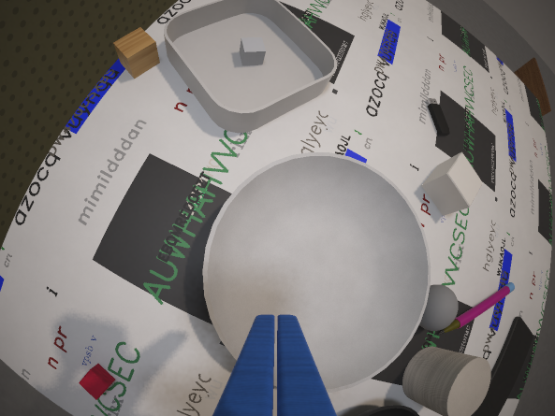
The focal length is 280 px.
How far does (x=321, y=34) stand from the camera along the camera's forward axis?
0.949 feet

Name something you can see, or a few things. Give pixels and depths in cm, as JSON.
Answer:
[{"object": "ball", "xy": [439, 308], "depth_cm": 19.8}, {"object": "cube", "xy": [252, 51], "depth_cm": 23.3}, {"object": "cylinder", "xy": [447, 381], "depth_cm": 16.6}, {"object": "bowl", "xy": [320, 264], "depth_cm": 22.2}, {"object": "block", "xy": [96, 381], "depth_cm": 15.0}, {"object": "tray", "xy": [226, 71], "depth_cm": 24.6}]

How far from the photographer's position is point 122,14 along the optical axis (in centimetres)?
44.2

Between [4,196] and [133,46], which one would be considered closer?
[133,46]

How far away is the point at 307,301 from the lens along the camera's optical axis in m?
0.213

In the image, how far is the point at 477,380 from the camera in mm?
165

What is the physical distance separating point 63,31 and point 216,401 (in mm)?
583

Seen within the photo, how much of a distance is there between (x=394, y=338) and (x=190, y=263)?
0.555ft

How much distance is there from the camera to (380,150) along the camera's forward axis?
0.265m

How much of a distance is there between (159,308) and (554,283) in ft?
9.411

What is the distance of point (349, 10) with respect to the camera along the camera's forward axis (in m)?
0.315

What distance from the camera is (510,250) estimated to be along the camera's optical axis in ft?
0.930

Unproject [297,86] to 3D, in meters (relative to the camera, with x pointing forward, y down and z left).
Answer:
(0.258, -0.119, -0.020)

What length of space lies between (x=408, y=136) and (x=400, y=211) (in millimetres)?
112

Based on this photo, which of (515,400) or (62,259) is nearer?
(62,259)

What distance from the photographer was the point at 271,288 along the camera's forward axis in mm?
210

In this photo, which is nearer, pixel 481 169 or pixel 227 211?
pixel 227 211

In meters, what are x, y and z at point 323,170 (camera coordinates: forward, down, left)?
(0.213, -0.029, -0.035)
